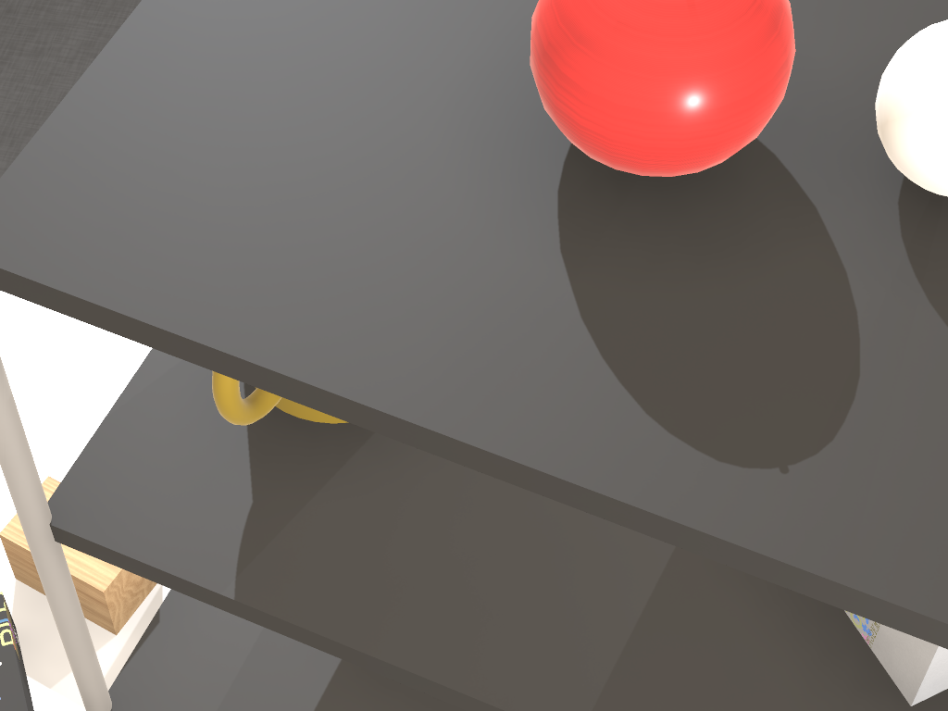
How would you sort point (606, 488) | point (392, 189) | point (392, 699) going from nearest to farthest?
point (606, 488) < point (392, 189) < point (392, 699)

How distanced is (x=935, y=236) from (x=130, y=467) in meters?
0.323

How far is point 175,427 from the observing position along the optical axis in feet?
2.437

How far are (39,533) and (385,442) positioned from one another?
138mm

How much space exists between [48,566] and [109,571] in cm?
12.3

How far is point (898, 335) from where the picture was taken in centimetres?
57.0

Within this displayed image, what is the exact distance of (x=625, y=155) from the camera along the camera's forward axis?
0.574 meters

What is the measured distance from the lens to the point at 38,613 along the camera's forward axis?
2.919 ft

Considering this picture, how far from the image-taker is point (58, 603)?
0.758 m

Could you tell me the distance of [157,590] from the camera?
2.947 feet

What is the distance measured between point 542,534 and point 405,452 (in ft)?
0.213

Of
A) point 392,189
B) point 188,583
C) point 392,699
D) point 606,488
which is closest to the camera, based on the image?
point 606,488

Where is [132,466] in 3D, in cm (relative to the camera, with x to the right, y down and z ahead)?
(-13.4, 4.3, 73.2)

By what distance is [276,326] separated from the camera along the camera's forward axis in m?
0.569

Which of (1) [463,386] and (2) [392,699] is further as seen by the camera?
(2) [392,699]

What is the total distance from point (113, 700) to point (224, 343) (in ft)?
1.112

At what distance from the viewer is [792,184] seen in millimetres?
606

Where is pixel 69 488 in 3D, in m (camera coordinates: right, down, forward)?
(-0.157, 0.052, 0.725)

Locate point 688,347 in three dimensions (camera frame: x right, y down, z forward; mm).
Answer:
(65, -2, 566)

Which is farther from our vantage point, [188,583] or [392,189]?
[188,583]

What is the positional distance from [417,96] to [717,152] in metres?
0.110

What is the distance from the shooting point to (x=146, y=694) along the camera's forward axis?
2.794 ft

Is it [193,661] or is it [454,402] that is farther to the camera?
[193,661]
